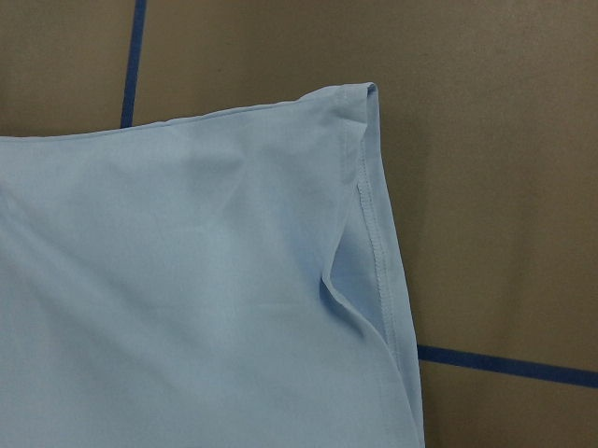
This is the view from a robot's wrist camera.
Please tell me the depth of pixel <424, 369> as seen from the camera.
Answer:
286 millimeters
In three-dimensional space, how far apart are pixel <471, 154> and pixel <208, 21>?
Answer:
218 millimeters
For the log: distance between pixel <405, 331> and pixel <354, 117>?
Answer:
146 millimeters
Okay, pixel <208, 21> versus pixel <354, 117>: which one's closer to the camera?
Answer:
pixel <354, 117>
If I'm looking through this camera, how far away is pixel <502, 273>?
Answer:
279 millimeters
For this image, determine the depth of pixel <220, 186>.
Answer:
315 millimeters
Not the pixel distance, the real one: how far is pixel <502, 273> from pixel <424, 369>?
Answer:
81 millimeters
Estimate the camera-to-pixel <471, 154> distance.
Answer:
287 millimeters
